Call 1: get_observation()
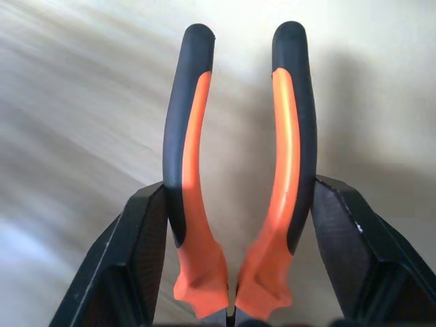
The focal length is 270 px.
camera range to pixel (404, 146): 0.134 metres.
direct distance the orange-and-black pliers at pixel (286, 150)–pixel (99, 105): 0.120 metres.
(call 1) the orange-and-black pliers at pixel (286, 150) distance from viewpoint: 0.086 metres.
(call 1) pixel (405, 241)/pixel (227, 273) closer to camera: Pixel (405, 241).
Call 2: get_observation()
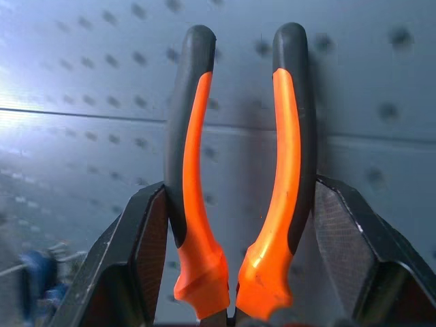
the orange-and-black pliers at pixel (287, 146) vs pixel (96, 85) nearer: The orange-and-black pliers at pixel (287, 146).
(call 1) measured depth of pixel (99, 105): 0.158 metres.
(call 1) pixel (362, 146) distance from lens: 0.136 metres.
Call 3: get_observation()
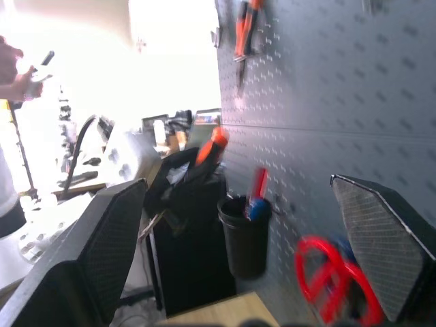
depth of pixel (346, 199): 0.097 metres.
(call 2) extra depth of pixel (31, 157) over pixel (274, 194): 0.134 metres.
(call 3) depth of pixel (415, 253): 0.063 metres.
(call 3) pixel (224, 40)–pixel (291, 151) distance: 0.324 metres.
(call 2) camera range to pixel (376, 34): 0.093 metres.
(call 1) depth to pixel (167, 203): 0.089 metres.
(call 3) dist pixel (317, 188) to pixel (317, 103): 0.104 metres.
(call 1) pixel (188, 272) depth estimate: 0.088 metres.
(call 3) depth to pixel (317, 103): 0.307 metres.
